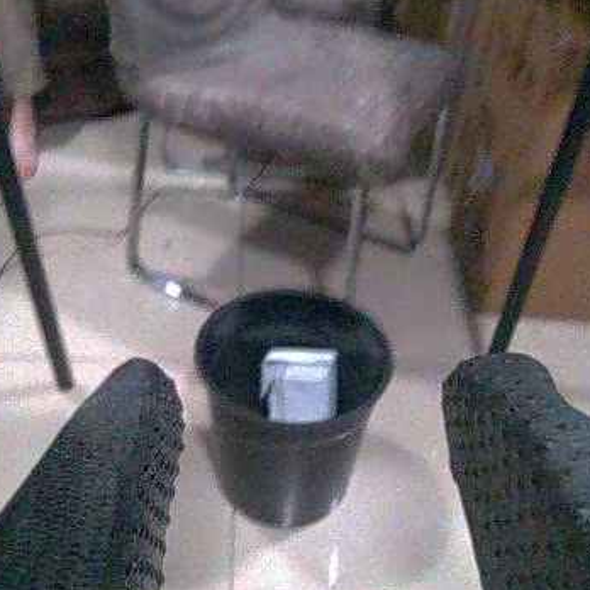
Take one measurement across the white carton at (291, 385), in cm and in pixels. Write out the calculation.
True size ≈ 11.4 cm
Endpoints: (260, 385), (338, 385)
Size in pixels = 338 − 260 = 78 px
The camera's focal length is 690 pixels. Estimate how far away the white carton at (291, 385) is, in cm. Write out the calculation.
Distance = focal length × true size ÷ size in pixels = 690 × 11.4 ÷ 78 = 100.8 cm
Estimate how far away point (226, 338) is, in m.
0.965
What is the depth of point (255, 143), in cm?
101.4
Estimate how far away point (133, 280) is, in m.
1.360
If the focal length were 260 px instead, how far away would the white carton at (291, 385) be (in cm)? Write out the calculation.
Distance = focal length × true size ÷ size in pixels = 260 × 11.4 ÷ 78 = 38.0 cm
